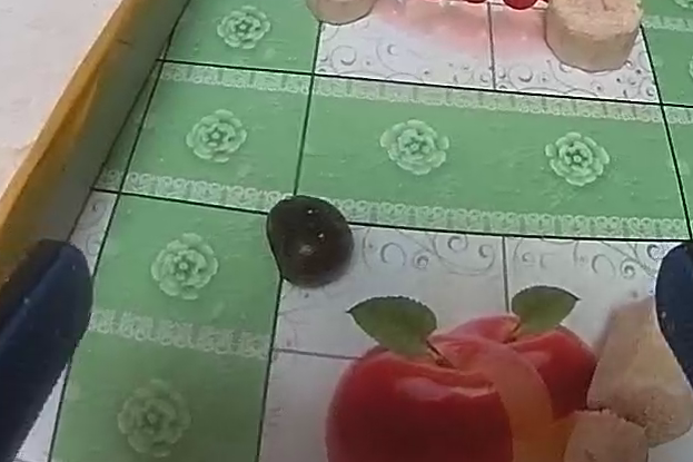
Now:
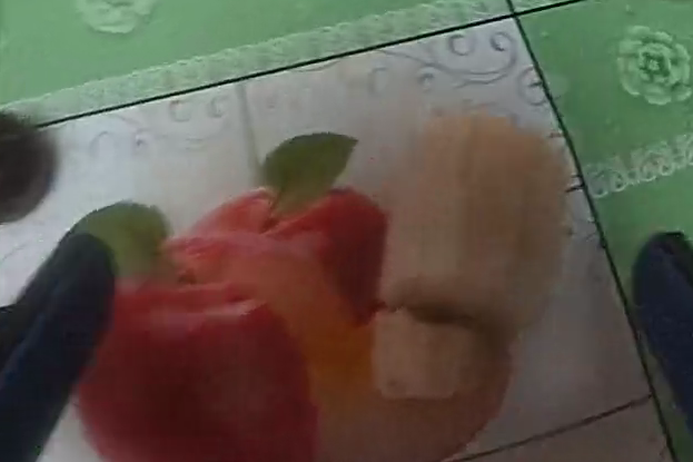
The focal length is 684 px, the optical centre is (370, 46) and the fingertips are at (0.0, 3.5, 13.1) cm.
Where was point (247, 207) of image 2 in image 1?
[497, 324]
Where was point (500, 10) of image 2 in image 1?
[683, 235]
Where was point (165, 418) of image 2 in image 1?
[399, 455]
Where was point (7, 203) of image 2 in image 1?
[315, 272]
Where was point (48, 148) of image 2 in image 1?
[348, 241]
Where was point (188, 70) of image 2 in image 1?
[466, 218]
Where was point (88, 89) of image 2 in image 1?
[384, 208]
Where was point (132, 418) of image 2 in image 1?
[372, 450]
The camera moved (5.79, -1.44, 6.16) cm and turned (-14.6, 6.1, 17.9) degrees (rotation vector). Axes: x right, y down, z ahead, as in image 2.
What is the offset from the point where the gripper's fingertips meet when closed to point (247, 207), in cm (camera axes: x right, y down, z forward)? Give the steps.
In image 1: (497, 324)
Lens distortion: too large to triangulate
Estimated depth ≈ 14.2 cm
Right of the camera = (x - centre x) × depth / focal length = (247 - 370) × 14.2 / 684 = -2.6 cm
Down from the camera = (y - centre y) × depth / focal length = (207 - 46) × 14.2 / 684 = 3.3 cm
Offset = (right, down, depth) - fingertips = (-2.6, 3.3, 14.2) - (0.0, 3.5, 13.1) = (-2.6, -0.2, 1.1) cm
Between the fingers? maybe
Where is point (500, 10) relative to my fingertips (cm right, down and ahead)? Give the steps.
In image 1: (683, 235)
Lens distortion: too large to triangulate
Estimated depth ≈ 16.3 cm
Right of the camera = (x - centre x) × depth / focal length = (500 - 370) × 16.3 / 684 = 3.1 cm
Down from the camera = (y - centre y) × depth / focal length = (10 - 46) × 16.3 / 684 = -0.9 cm
Offset = (right, down, depth) - fingertips = (3.1, -0.9, 16.3) - (0.0, 3.5, 13.1) = (3.1, -4.4, 3.2) cm
Between the fingers? no
